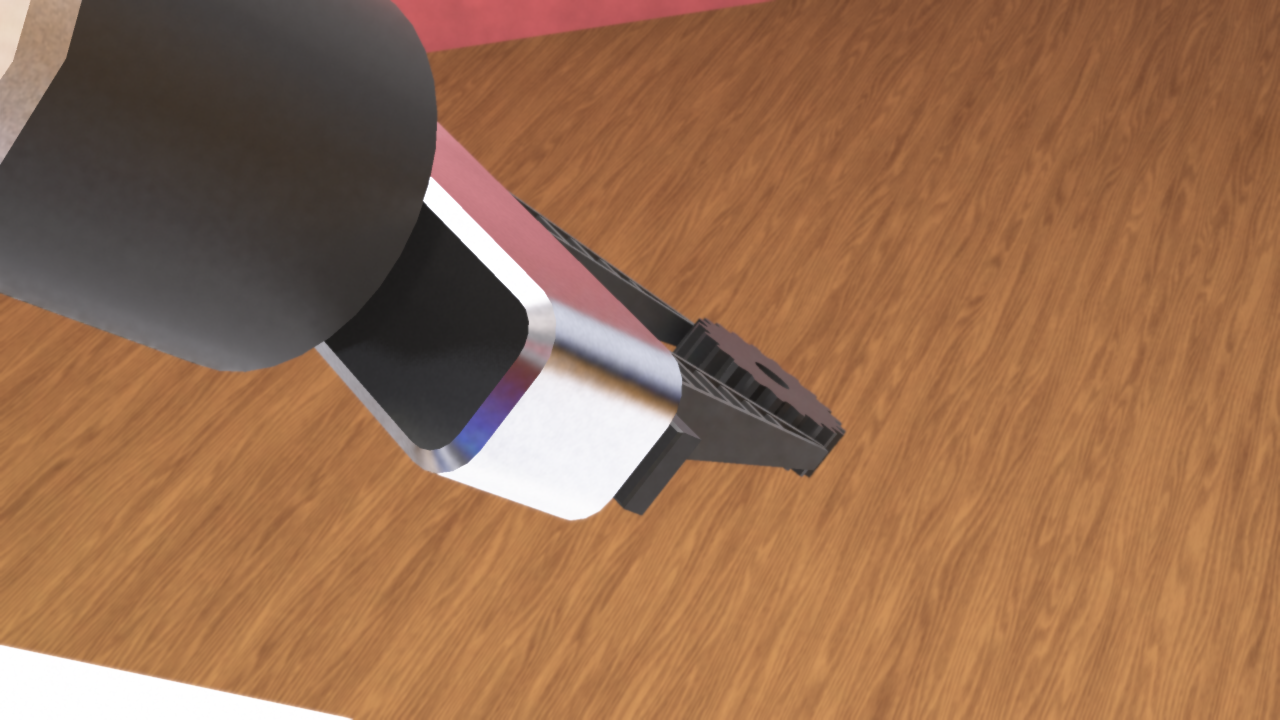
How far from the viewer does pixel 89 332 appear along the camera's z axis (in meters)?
2.79

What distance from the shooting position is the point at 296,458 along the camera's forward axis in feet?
8.33

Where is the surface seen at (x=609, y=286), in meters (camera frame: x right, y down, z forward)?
(-0.006, -0.014, 0.458)

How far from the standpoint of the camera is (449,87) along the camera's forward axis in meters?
3.43

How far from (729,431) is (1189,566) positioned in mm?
2004

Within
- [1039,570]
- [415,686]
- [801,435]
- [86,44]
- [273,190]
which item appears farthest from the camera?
[1039,570]

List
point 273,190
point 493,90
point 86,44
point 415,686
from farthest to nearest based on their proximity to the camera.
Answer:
point 493,90
point 415,686
point 273,190
point 86,44

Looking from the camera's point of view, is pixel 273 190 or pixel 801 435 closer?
pixel 273 190

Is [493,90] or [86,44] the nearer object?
[86,44]

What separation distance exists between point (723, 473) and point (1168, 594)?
0.47 metres

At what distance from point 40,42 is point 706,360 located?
0.20 m

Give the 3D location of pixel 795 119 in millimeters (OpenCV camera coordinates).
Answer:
(210, -325, 3320)

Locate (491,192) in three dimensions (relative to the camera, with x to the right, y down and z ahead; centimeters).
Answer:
(-2.3, -2.6, 37.7)

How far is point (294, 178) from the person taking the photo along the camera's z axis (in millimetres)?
326

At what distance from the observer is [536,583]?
233.0 centimetres

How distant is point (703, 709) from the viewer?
84.79 inches

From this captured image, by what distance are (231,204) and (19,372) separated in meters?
2.47

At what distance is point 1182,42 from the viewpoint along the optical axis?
3563mm

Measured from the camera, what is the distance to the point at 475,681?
219.2 cm

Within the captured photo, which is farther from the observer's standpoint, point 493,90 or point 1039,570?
point 493,90

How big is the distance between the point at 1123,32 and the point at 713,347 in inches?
127.83

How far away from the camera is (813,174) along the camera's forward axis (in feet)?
10.37

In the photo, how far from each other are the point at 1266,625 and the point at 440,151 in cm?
199.9
